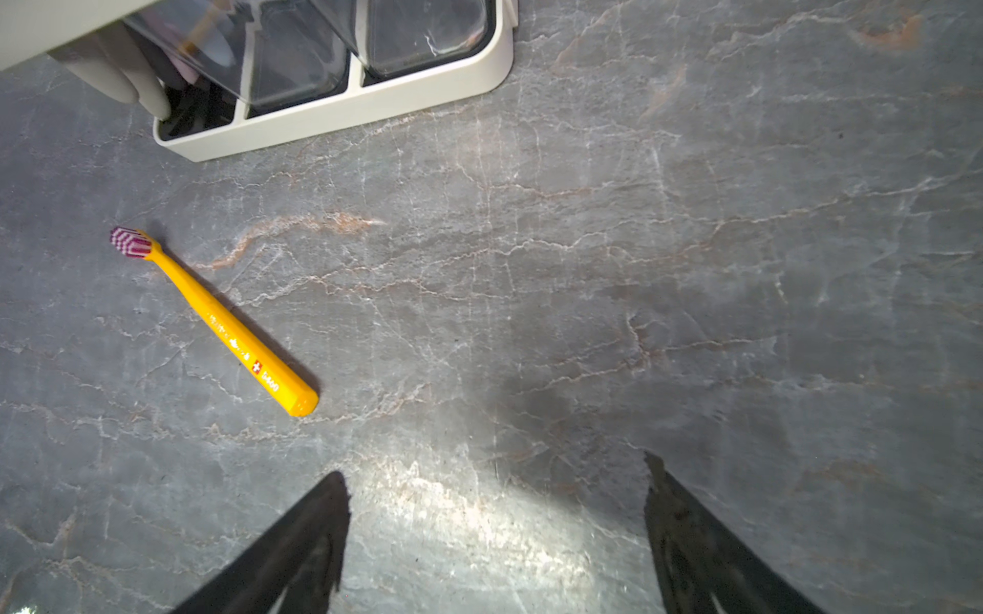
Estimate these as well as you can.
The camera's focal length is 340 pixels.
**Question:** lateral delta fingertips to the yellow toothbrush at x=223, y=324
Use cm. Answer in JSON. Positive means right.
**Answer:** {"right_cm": -15.1}

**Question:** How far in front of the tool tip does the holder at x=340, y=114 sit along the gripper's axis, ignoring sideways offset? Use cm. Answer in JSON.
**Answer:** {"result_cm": 14.4}

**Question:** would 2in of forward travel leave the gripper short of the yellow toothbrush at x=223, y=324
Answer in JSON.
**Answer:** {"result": true}

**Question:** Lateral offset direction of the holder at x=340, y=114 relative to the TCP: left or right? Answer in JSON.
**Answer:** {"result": "left"}

